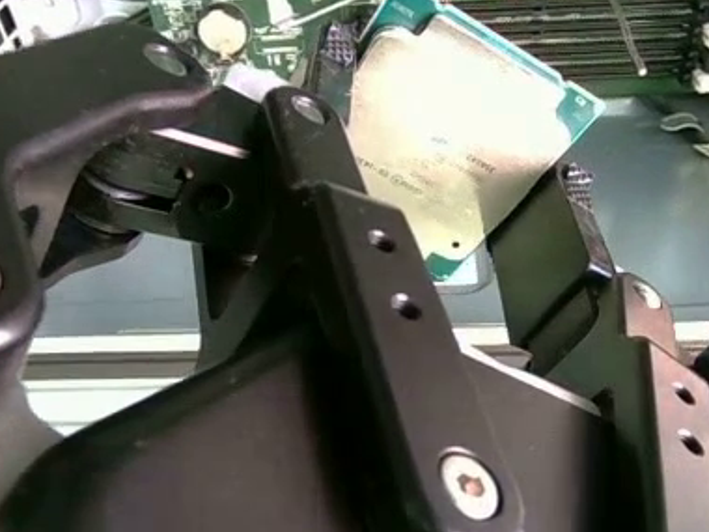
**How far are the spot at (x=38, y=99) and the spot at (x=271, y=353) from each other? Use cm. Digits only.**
4.1

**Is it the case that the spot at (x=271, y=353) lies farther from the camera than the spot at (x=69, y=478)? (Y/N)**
Y.

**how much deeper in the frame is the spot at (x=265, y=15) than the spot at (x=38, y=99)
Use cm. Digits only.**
22.4

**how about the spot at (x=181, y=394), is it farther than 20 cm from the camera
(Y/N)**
N.

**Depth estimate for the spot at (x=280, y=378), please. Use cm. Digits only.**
7.8

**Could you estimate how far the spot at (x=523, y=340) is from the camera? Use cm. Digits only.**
14.0

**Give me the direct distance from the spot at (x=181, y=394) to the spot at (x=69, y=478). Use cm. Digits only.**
1.5

